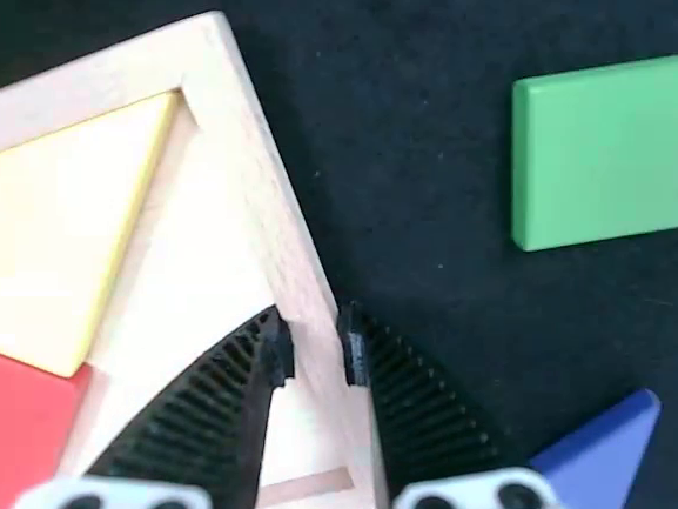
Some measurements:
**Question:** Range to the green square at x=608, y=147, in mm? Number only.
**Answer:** 112

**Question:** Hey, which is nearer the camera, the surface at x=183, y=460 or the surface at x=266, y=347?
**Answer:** surface at x=183, y=460

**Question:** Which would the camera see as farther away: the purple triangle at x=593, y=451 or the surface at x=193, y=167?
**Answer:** purple triangle at x=593, y=451

